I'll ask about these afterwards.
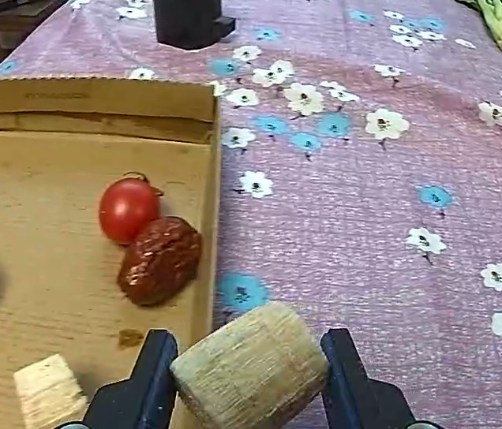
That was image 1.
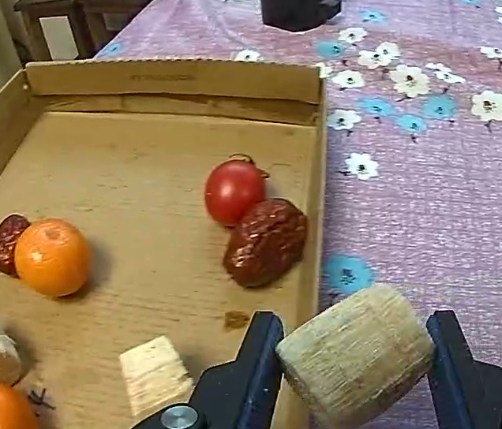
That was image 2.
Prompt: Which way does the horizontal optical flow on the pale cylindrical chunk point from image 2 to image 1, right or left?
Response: left

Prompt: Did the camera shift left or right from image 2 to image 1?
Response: right

